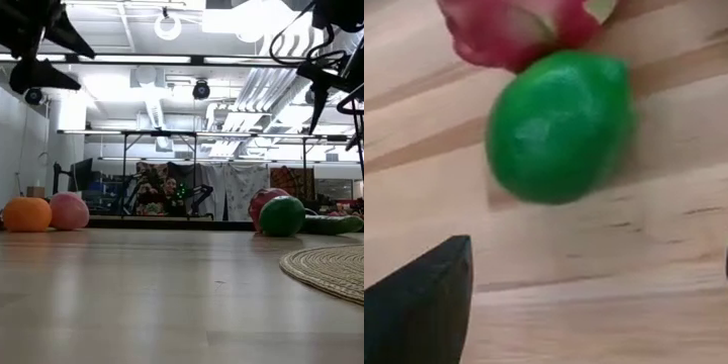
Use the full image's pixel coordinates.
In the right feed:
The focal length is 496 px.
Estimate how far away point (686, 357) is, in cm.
24.4
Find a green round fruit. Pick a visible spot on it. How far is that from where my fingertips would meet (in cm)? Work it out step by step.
Where the fingertips would meet: at (607, 253), depth ≈ 10.9 cm
Green round fruit: at (558, 127), depth ≈ 21.9 cm
Forward = object depth - fingertip depth = 21.9 - 10.9 = 11.0 cm
Right of the fingertips ≈ -1.1 cm
Down from the fingertips ≈ -3.7 cm
Straight-line distance = √(forward² + right² + down²) = √(11.0² + (-1.1)² + (-3.7)²) = 11.7 cm
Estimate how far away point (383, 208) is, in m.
0.337
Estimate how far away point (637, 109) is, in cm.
26.6
